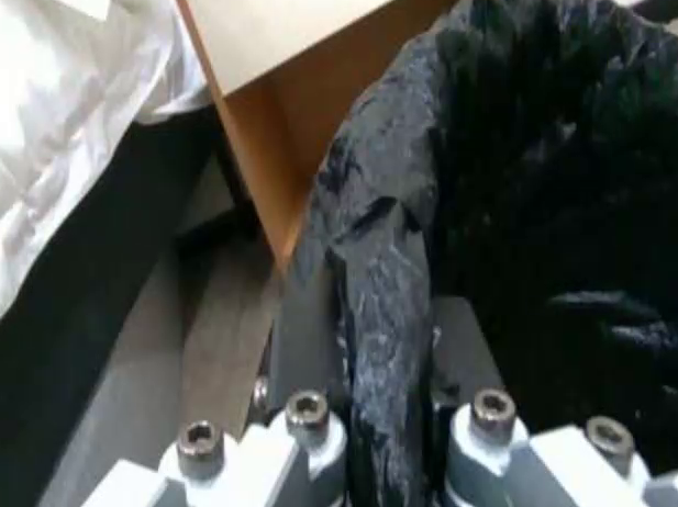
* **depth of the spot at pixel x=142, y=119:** 709 mm.
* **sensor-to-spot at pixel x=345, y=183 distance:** 135 mm.
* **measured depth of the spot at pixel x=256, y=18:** 725 mm.
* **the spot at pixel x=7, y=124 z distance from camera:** 400 mm.
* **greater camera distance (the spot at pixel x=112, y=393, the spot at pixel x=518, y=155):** The spot at pixel x=112, y=393.
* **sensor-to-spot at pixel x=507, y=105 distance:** 182 mm.
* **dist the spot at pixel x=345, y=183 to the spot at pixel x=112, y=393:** 483 mm.
